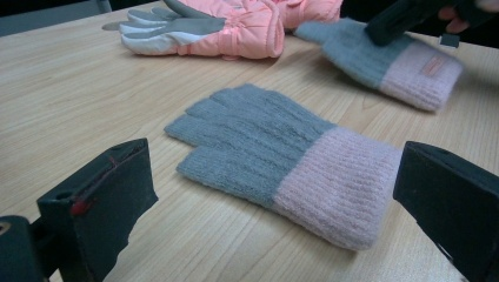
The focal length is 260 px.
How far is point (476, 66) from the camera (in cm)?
28.9
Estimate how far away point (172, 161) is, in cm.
17.6
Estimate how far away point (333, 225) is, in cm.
12.5
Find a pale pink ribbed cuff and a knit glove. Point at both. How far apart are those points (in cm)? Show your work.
Pale pink ribbed cuff: at (333, 194), depth ≈ 13.5 cm
Knit glove: at (274, 155), depth ≈ 16.4 cm
Offset in the image plane ≈ 3.4 cm
Depth offset = 16.4 − 13.5 = 2.9 cm
Straight-line distance = √(offset in the image plane² + depth offset²) = √(3.4² + 2.9²) = 4.5 cm
